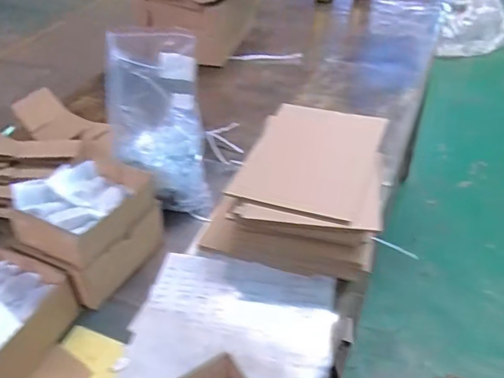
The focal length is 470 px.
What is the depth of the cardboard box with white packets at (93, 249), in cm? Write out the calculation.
Edges: (144, 171), (52, 264)
Actual size ≈ 22.0 cm
Apparent size = sqrt((144 - 52)^2 + (264 - 171)^2) = 131 px
Depth = focal length * actual size / apparent size = 470 * 22.0 / 131 = 78.9 cm
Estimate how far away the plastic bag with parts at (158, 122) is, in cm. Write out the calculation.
Edges: (150, 28), (169, 209)
Actual size ≈ 34.0 cm
Apparent size = sqrt((169 - 150)^2 + (209 - 28)^2) = 182 px
Depth = focal length * actual size / apparent size = 470 * 34.0 / 182 = 87.8 cm
